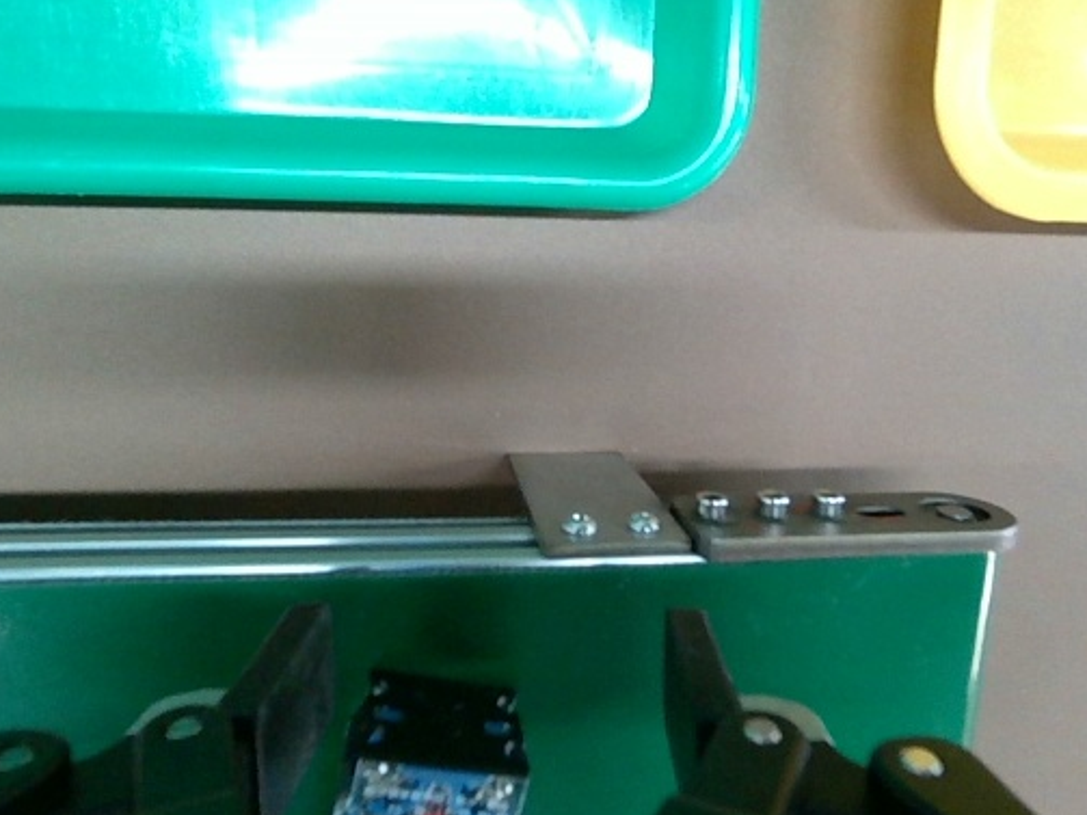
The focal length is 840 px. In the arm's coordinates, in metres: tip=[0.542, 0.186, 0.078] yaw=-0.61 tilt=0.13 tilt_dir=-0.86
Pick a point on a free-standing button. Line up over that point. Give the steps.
Free-standing button: at (428, 775)
Spot straight below the gripper: (498, 612)
Offset right in the picture ~ -0.015 m
Offset up in the picture ~ -0.018 m
Picture right, in the arm's axes = (cos(yaw), sin(yaw)) = (cos(-0.61), sin(-0.61)) = (0.820, -0.573)
Picture up, in the arm's axes = (-sin(yaw), cos(yaw)) = (0.573, 0.820)
Move = offset right * picture right + offset up * picture up = -0.015 * (0.820, -0.573) + (-0.018) * (0.573, 0.820) = (-0.023, -0.006) m
Goal = tip + move = (0.542, 0.186) + (-0.023, -0.006) = (0.519, 0.180) m
Distance to move = sqrt((-0.023)**2 + (-0.006)**2) = 0.024 m
Lined up before moving (within 0.02 m)? 0.024 >= 0.02, so no
